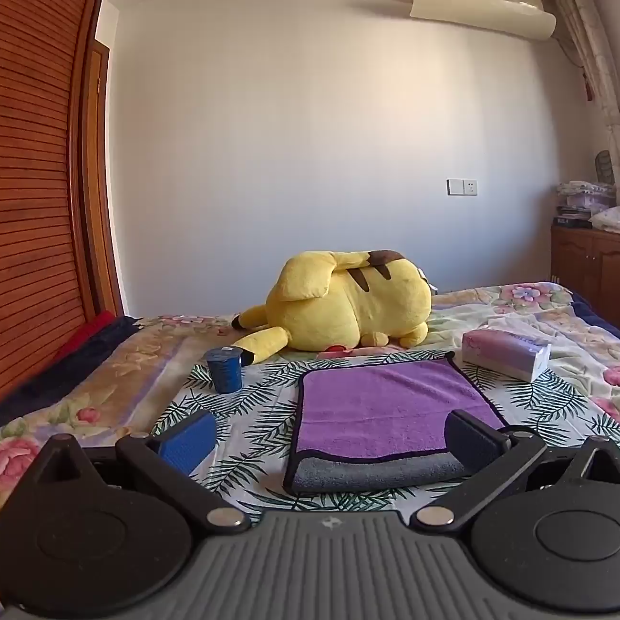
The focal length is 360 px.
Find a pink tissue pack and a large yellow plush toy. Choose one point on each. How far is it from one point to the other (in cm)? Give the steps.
Pink tissue pack: at (516, 356), depth ≈ 53.7 cm
Large yellow plush toy: at (328, 300), depth ≈ 74.9 cm
Offset in the image plane ≈ 33.4 cm
Depth offset = 74.9 − 53.7 = 21.2 cm
Straight-line distance = √(offset in the image plane² + depth offset²) = √(33.4² + 21.2²) = 39.6 cm
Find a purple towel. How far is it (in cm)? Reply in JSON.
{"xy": [367, 416], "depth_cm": 47.4}
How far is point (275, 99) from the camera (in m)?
1.477
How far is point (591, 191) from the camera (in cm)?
136.1
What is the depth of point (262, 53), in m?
1.383
